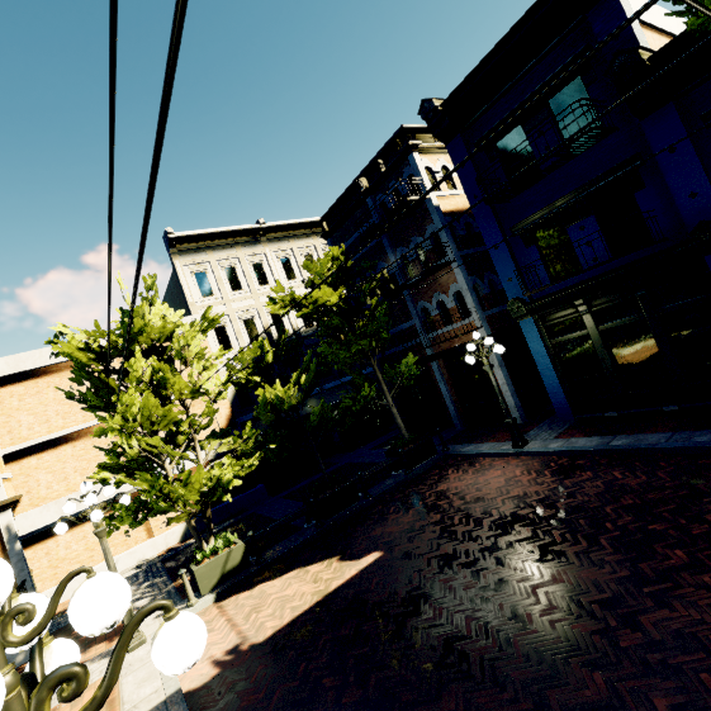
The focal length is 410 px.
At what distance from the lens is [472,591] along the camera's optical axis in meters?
6.79

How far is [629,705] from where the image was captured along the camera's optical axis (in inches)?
164

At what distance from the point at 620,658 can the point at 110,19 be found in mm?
6860

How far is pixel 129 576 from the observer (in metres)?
14.2

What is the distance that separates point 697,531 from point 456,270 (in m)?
10.8

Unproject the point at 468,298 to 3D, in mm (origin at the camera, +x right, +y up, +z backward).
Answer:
(4203, 2175, -15226)

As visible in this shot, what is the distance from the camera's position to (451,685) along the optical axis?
5152mm

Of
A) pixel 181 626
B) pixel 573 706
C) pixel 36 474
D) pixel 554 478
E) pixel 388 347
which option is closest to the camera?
pixel 181 626

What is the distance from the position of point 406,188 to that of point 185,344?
10.8 metres

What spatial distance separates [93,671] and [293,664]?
5.07 meters

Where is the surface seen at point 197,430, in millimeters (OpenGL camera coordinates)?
(-4322, -2006, -10999)

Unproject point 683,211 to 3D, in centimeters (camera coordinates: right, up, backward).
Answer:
(759, 337, -948)

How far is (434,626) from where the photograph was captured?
629 centimetres

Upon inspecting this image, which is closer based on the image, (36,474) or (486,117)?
(486,117)

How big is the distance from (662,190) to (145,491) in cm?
1436

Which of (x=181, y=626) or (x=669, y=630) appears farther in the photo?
(x=669, y=630)

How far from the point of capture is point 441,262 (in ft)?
48.3

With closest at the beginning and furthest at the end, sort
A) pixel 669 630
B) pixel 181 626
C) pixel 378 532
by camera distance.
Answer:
pixel 181 626, pixel 669 630, pixel 378 532

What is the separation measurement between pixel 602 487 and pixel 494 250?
7988 millimetres

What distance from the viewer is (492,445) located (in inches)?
534

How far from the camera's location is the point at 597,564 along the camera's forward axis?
6.33m

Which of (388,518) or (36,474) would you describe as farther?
(36,474)

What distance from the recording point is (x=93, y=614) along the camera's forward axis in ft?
5.73
